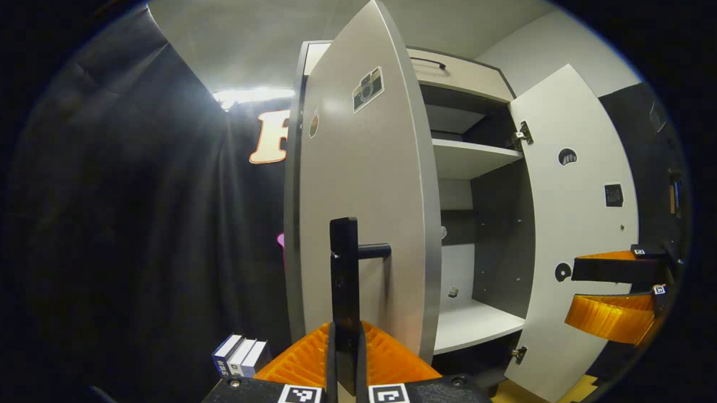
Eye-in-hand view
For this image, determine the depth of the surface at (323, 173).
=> 26.4cm
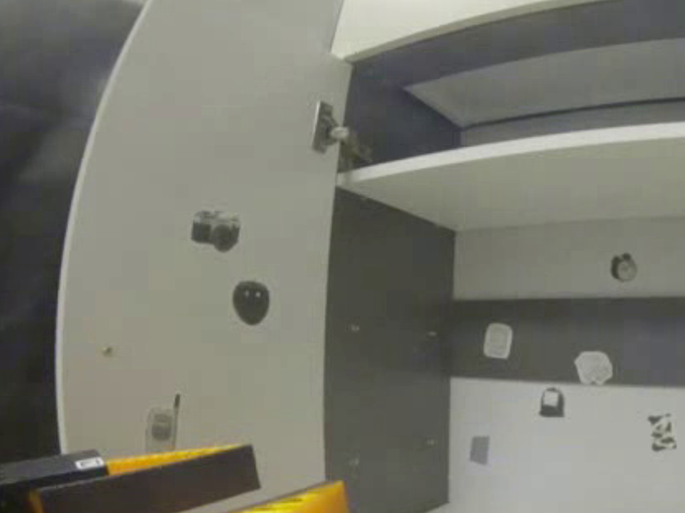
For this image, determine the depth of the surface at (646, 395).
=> 51.1cm
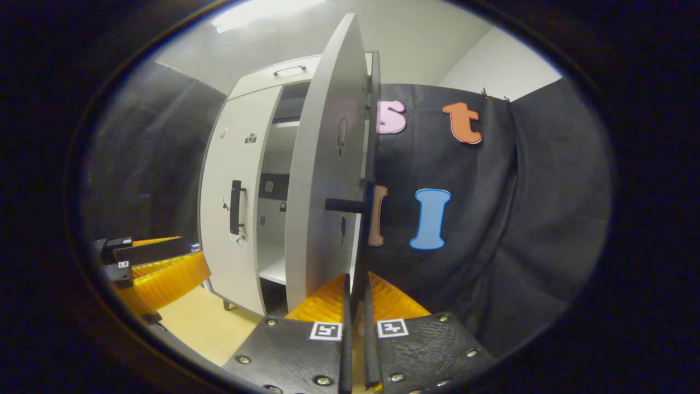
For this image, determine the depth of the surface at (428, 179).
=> 67.9cm
